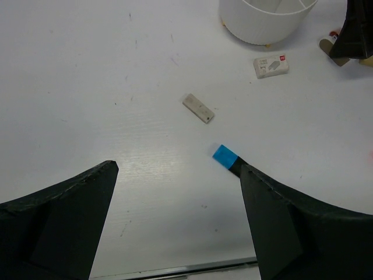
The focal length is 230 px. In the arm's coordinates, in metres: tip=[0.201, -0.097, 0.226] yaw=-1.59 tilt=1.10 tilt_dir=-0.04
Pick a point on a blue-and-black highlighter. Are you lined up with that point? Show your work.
Blue-and-black highlighter: pixel (224, 156)
Where the gripper would land if it went straight down: (175, 181)
Gap right in the picture ≈ 0.075 m
Gap up in the picture ≈ 0.039 m
Picture right, in the arm's axes = (cos(yaw), sin(yaw)) = (cos(-1.59), sin(-1.59)) = (-0.019, -1.000)
Picture up, in the arm's axes = (-sin(yaw), cos(yaw)) = (1.000, -0.019)
Move = gap right · picture right + gap up · picture up = 0.075 · (-0.019, -1.000) + 0.039 · (1.000, -0.019) = (0.038, -0.076) m
New position = tip + move = (0.201, -0.097) + (0.038, -0.076) = (0.239, -0.173) m
Length of the move = √(0.038² + (-0.076)²) = 0.085 m
Lined up (within 0.02 m)? 0.085 ≥ 0.02, so no
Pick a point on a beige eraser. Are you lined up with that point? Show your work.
Beige eraser: pixel (198, 108)
Where the gripper would land if it went straight down: (175, 181)
Gap right in the picture ≈ 0.035 m
Gap up in the picture ≈ 0.117 m
Picture right, in the arm's axes = (cos(yaw), sin(yaw)) = (cos(-1.59), sin(-1.59)) = (-0.019, -1.000)
Picture up, in the arm's axes = (-sin(yaw), cos(yaw)) = (1.000, -0.019)
Move = gap right · picture right + gap up · picture up = 0.035 · (-0.019, -1.000) + 0.117 · (1.000, -0.019) = (0.116, -0.037) m
New position = tip + move = (0.201, -0.097) + (0.116, -0.037) = (0.317, -0.134) m
Length of the move = √(0.116² + (-0.037)²) = 0.122 m
Lined up (within 0.02 m)? 0.122 ≥ 0.02, so no
